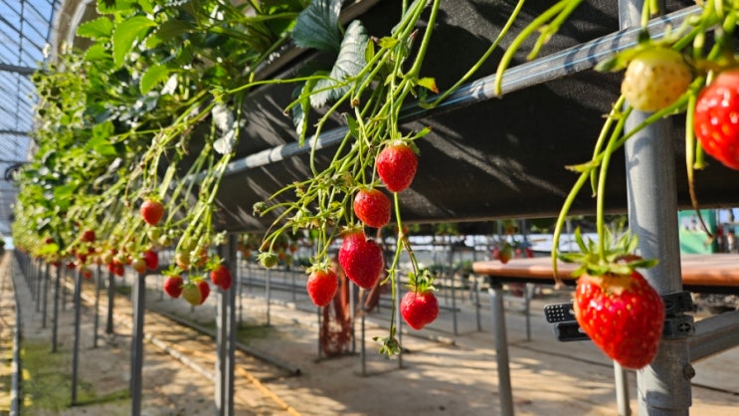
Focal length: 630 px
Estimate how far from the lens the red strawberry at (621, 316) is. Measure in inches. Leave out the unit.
9.8
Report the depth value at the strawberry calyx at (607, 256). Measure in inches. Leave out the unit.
10.3
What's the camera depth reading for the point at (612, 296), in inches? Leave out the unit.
9.8
